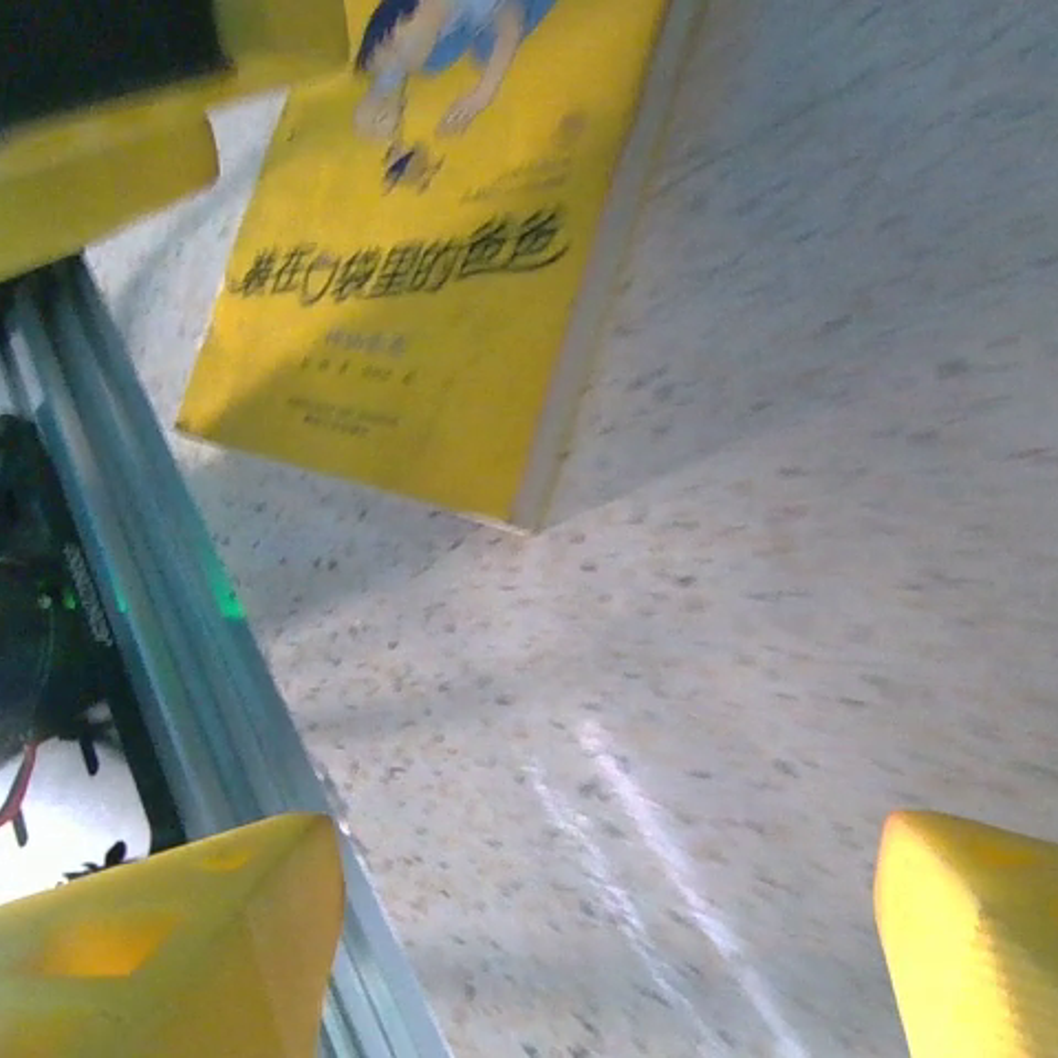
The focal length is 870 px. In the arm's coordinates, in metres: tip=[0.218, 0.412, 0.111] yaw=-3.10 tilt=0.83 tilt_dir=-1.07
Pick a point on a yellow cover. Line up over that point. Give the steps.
Yellow cover: pixel (422, 247)
Where the gripper would land: (815, 814)
Gap right in the picture ~ -0.094 m
Gap up in the picture ~ 0.152 m
Picture right, in the arm's axes = (cos(yaw), sin(yaw)) = (cos(-3.10), sin(-3.10)) = (-0.999, -0.042)
Picture up, in the arm's axes = (-sin(yaw), cos(yaw)) = (0.042, -0.999)
Move = gap right * picture right + gap up * picture up = -0.094 * (-0.999, -0.042) + 0.152 * (0.042, -0.999) = (0.100, -0.148) m
Target = tip + move = (0.218, 0.412) + (0.100, -0.148) = (0.318, 0.264) m
Distance to move = sqrt(0.100**2 + (-0.148)**2) = 0.179 m
Lined up already (within 0.02 m)? 0.179 >= 0.02, so no
